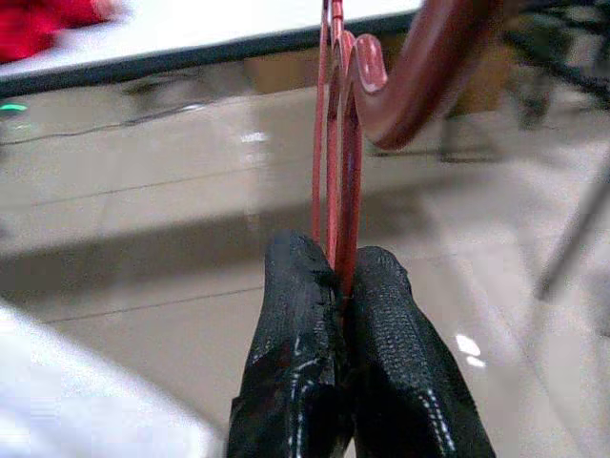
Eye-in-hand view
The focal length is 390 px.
Can you tell me whether pixel (215, 24) or pixel (110, 18) is closer to the camera?
pixel (215, 24)
Is the camera more than 7 inches away from pixel (10, 40)? (Y/N)
Y
Depth of pixel (308, 272) from the viewer? Give it in inches. Number only.
3
Estimate the distance from the camera to pixel (73, 13). Give it in inches. Number only.
17
Where along the depth axis is pixel (49, 31), counting from the camera? Give it in inches. Number only.
16
Distance of pixel (362, 308) from the lens? Give it in inches. Number only.
3
What is the true 3D distance from pixel (110, 18) to pixel (362, 308)? Give it in inches. Number only.
21
